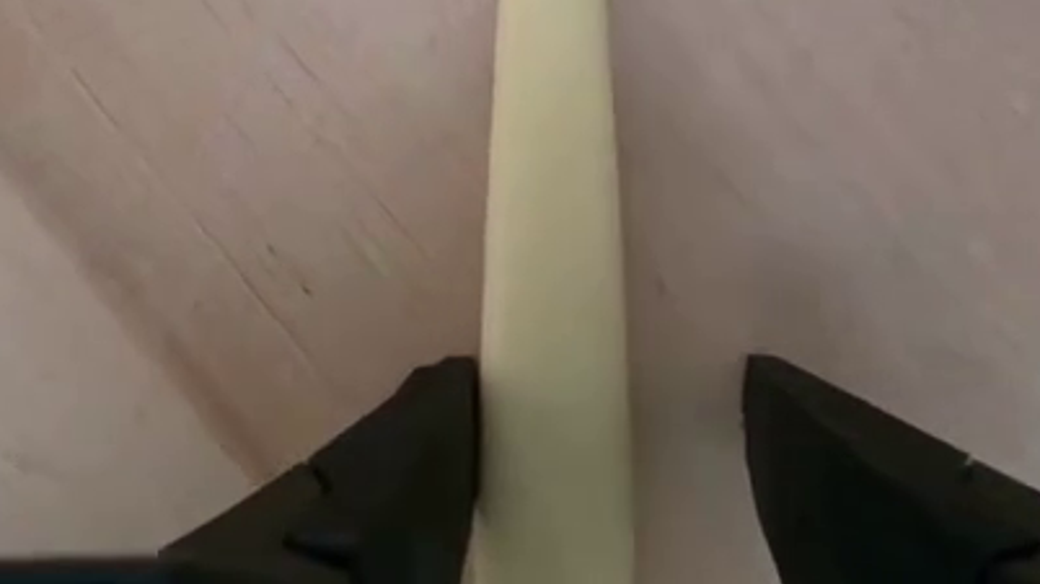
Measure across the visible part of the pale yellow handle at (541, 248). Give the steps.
Actual span ~ 1.6 cm
Edges: (485, 248), (622, 248)
Span in the image = 622 - 485 = 137 px
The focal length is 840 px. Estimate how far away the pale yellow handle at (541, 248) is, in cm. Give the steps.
Distance = focal length * actual span / span in the image = 840 * 1.6 / 137 = 9.8 cm
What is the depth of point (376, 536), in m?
0.07
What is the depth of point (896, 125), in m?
0.10
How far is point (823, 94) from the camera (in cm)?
10.3
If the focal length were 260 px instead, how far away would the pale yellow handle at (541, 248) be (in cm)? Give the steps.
Distance = focal length * actual span / span in the image = 260 * 1.6 / 137 = 3.0 cm
